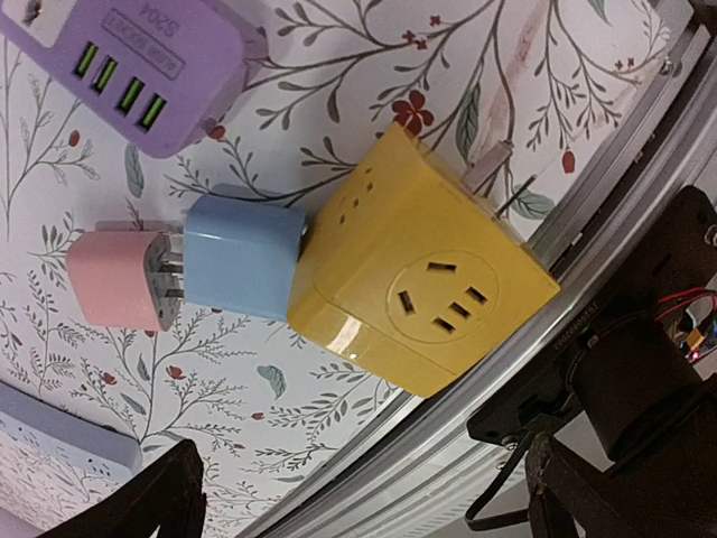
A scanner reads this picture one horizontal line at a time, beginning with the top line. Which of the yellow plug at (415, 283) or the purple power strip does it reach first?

the purple power strip

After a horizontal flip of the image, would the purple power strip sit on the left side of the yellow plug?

no

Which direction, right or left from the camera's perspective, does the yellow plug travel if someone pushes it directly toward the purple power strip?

left

